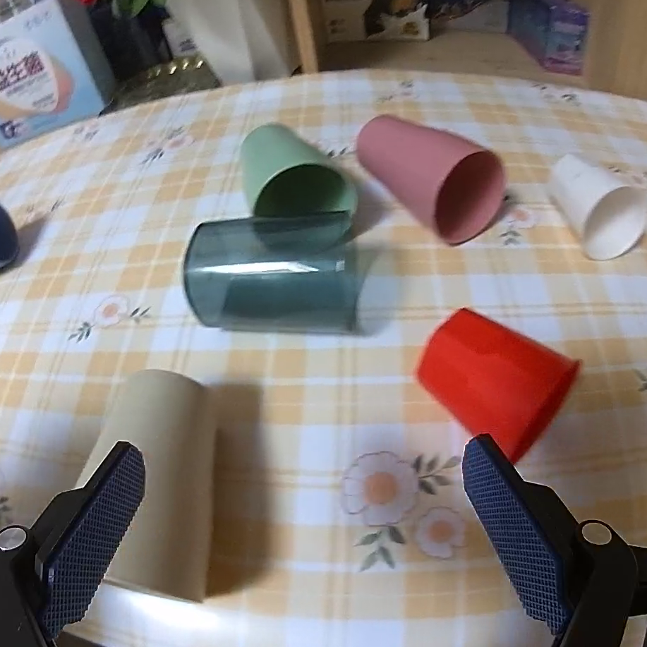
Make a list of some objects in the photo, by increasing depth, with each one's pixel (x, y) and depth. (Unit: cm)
1. red cup: [499, 382], 17.5 cm
2. beige cup: [169, 417], 19.4 cm
3. dark teal transparent cup: [297, 274], 22.3 cm
4. white cup: [607, 214], 26.1 cm
5. pink cup: [451, 183], 30.3 cm
6. green cup: [284, 176], 30.6 cm

